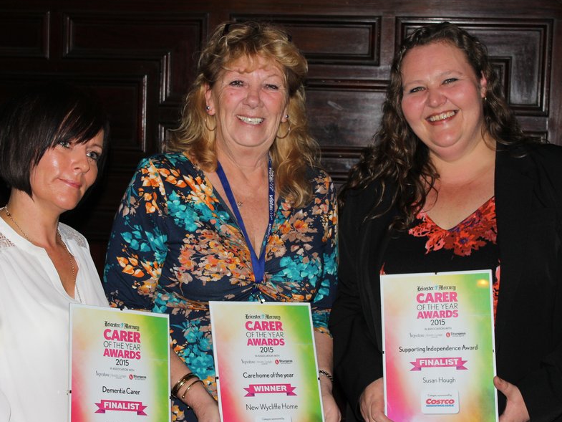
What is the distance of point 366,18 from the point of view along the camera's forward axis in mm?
3565

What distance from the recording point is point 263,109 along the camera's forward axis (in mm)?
2305

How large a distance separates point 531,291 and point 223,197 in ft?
3.15

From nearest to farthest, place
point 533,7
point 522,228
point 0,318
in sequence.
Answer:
point 0,318, point 522,228, point 533,7

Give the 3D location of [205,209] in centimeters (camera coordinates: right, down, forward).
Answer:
(-23, 0, 219)

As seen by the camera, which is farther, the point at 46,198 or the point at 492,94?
the point at 492,94

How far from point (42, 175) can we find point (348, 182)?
109 centimetres

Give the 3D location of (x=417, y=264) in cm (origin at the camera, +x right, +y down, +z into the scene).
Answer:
(41, 16, 216)

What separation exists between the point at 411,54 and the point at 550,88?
4.90 feet

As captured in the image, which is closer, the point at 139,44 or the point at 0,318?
the point at 0,318

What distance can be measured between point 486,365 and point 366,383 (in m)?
0.39

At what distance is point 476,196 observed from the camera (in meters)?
2.23

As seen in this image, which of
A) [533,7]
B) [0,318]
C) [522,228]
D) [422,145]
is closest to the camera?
[0,318]

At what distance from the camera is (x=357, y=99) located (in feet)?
11.9

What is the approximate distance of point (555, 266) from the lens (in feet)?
6.82

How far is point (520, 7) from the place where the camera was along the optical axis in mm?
3524

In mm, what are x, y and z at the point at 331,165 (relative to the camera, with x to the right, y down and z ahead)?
(254, -229, 3650)

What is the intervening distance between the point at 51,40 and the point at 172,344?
2183 mm

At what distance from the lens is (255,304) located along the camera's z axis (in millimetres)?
1982

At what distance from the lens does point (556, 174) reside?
2162mm

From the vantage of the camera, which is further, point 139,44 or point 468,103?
point 139,44

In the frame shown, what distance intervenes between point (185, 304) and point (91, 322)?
42 centimetres

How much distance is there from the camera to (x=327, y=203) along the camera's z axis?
240 centimetres
